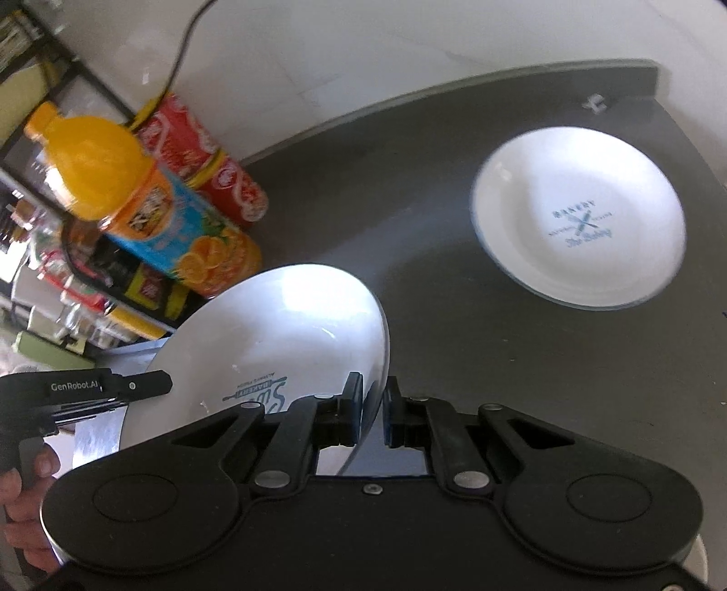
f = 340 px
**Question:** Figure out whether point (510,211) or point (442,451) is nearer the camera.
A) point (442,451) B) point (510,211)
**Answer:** A)

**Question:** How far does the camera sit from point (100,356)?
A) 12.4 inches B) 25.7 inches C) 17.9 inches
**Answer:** C)

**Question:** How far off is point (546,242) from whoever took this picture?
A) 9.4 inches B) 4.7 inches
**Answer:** A)

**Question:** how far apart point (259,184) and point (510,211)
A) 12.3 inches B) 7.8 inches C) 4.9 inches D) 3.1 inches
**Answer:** A)

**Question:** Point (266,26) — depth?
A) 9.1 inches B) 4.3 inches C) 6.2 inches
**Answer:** A)

